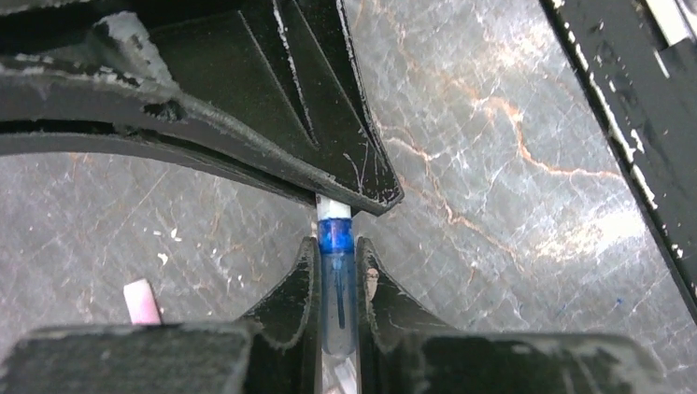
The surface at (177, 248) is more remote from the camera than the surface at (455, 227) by 6.0 cm.
